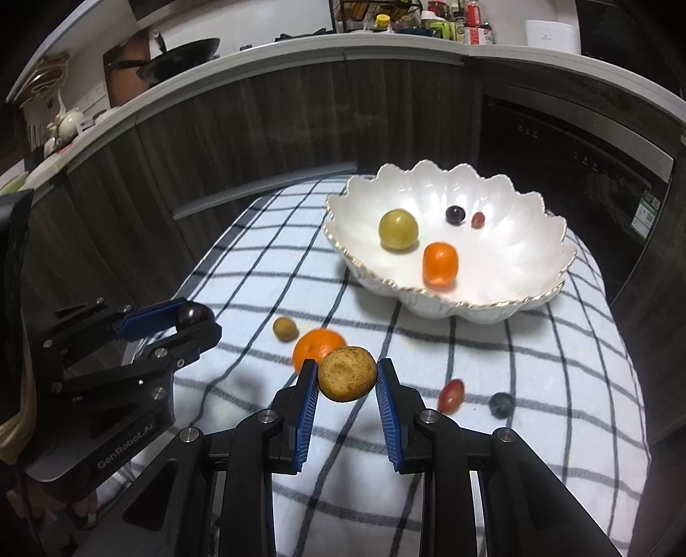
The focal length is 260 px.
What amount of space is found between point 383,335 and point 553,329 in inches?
7.21

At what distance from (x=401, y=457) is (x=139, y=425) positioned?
0.09 meters

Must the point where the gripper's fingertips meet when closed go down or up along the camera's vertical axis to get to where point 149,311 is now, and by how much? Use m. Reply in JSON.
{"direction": "up", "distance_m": 0.026}

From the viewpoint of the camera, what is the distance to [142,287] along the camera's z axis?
81.4cm

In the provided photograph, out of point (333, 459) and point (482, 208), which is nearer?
point (333, 459)

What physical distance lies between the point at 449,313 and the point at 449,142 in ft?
2.44

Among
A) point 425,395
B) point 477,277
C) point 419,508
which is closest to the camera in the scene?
point 419,508

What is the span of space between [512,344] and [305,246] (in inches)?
10.81

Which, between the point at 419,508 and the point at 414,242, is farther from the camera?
the point at 414,242

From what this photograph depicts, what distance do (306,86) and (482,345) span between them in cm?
69.1

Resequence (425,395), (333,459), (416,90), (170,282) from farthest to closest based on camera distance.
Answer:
(170,282), (416,90), (425,395), (333,459)

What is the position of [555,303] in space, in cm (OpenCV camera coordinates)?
(23.7, 0.9, 23.2)

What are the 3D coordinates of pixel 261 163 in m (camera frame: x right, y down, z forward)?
(-0.240, -0.370, 0.648)

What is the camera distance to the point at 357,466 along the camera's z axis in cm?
16.0

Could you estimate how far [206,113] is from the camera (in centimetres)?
49.6

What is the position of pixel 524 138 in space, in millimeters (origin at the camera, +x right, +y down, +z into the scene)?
(455, -404, 475)

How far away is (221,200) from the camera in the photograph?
688 millimetres

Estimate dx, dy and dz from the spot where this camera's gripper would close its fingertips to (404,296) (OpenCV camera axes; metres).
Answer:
(0.042, -0.036, 0.070)

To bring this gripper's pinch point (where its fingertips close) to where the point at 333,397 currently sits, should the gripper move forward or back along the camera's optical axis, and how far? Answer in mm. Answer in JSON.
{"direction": "back", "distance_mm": 19}

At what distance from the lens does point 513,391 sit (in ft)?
0.59

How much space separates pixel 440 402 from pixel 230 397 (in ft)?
0.57

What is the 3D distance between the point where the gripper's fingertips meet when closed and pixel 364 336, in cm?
11.4

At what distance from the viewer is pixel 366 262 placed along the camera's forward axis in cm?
29.0

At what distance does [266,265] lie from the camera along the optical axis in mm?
325

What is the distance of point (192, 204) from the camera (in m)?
0.67

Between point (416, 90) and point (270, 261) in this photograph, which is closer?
point (270, 261)

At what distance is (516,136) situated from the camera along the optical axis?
498 mm
